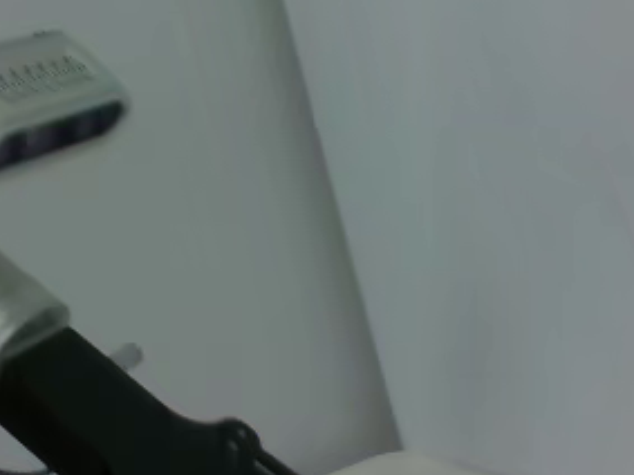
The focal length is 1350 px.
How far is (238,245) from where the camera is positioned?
979 millimetres

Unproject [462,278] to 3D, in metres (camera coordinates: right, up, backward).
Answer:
(0.092, -0.026, -0.878)

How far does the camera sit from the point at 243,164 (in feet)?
3.21

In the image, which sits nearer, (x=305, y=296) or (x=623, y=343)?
(x=623, y=343)

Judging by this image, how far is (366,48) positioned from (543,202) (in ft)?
0.58

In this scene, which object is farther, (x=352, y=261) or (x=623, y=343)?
(x=352, y=261)

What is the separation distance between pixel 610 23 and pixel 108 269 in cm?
39.6

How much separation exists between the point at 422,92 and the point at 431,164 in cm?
4.7

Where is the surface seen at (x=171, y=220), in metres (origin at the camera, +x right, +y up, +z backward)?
(-0.103, 0.012, -0.953)

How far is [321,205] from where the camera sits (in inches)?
39.80

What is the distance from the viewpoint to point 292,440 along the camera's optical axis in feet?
3.29

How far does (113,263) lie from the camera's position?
3.061ft

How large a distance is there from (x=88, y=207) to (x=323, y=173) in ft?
0.61

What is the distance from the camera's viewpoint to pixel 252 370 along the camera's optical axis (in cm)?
98.6

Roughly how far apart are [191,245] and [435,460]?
23.4cm

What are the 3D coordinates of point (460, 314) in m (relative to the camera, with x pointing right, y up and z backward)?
(0.092, -0.050, -0.894)

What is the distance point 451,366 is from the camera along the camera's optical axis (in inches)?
36.26

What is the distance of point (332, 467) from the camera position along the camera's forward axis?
1021 millimetres

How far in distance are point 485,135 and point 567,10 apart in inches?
4.60

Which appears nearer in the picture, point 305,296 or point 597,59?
point 597,59

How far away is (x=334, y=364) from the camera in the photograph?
1.02m
